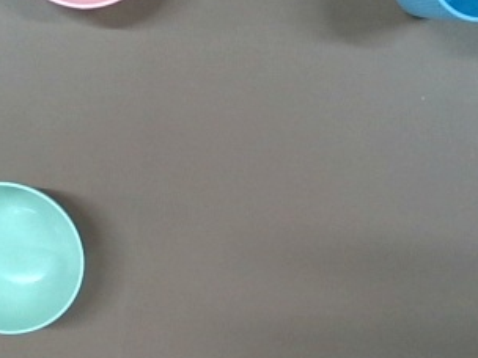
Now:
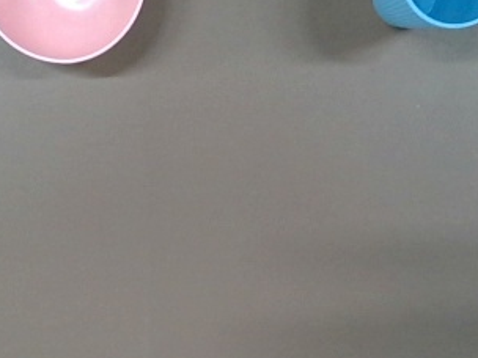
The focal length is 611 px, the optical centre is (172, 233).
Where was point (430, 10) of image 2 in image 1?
[450, 0]
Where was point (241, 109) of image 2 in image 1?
[248, 78]
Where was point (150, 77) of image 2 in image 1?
[159, 34]
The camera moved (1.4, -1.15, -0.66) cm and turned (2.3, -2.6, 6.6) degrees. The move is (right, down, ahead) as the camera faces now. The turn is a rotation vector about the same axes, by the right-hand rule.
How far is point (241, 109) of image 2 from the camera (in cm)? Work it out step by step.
Same point in image 1: (248, 78)
Lens distortion: small
Corrected for the turn = (248, 78) rotated by (-2.3, 2.6, -6.6) degrees = (258, 94)
Parallax in x = 258 - 241 = 17 px
Pixels from centre = 258 - 172 = 86 px
Depth = (focal length · move right - pixels from centre · move ahead) / parallax = (611 · 1.4 - 86 · (-0.66)) / 17 = (855.4 - (-56.76)) / 17 = 912.16 / 17 = 53.7 cm
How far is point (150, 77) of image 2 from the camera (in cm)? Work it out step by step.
Same point in image 1: (159, 34)
Lens distortion: small
Corrected for the turn = (159, 34) rotated by (-2.3, 2.6, -6.6) degrees = (166, 62)
Parallax in x = 166 - 150 = 16 px
Pixels from centre = 166 - 172 = -6 px
Depth = (focal length · move right - pixels from centre · move ahead) / parallax = (611 · 1.4 - (-6) · (-0.66)) / 16 = (855.4 - 3.96) / 16 = 851.44 / 16 = 53.2 cm
